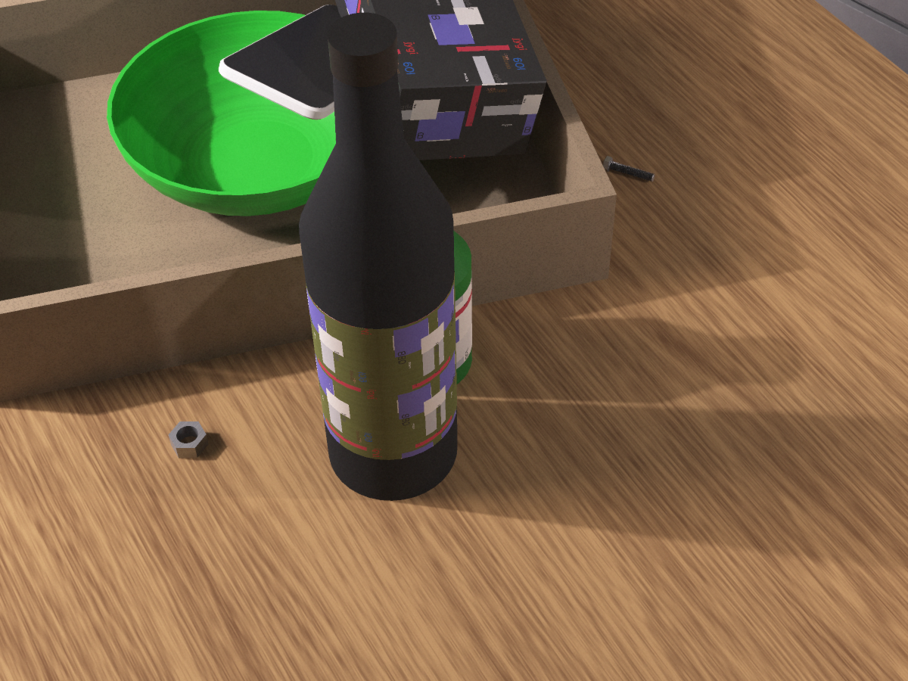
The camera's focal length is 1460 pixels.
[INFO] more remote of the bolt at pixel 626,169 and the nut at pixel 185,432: bolt
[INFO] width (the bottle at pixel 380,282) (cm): 7
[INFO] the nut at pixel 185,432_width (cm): 2
